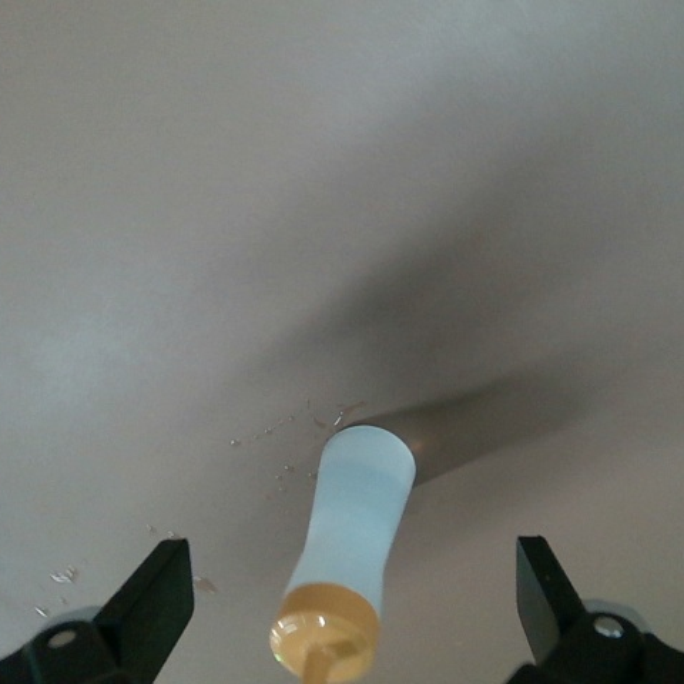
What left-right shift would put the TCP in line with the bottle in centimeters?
left 2.1
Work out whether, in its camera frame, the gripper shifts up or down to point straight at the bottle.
down
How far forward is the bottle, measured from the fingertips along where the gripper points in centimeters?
8.7
